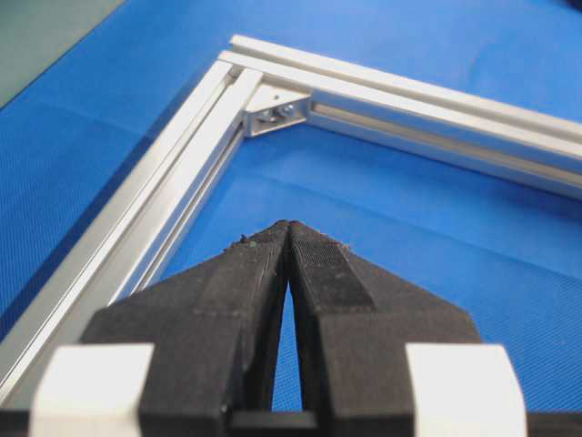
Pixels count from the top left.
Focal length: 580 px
**The spot at 562,348 to the spot at 58,56, how far in inches? Answer in a sentence.**
My estimate is 12.8 inches.

**Check if the spot at 428,255 is closer to camera than the spot at 145,418. True or false?**
False

**Please give distance of the spot at 358,35 from the spot at 126,235. (in inches) Tell me briefly.**
roughly 9.4 inches

